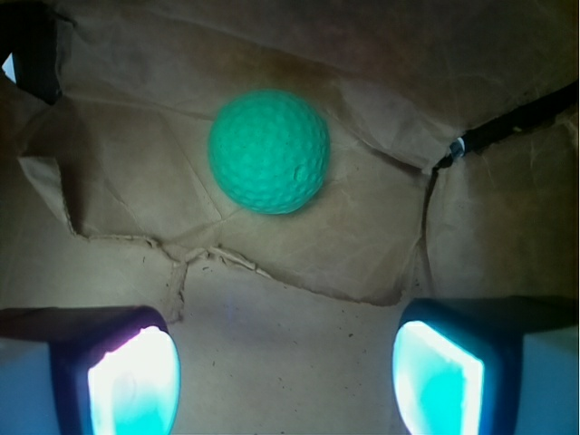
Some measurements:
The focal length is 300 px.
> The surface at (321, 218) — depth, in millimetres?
Roughly 111 mm from the viewpoint.
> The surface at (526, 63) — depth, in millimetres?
Roughly 62 mm from the viewpoint.
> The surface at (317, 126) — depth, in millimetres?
Roughly 90 mm from the viewpoint.
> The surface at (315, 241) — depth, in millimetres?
Roughly 109 mm from the viewpoint.
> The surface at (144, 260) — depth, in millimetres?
Roughly 113 mm from the viewpoint.
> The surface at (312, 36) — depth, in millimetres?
Roughly 89 mm from the viewpoint.
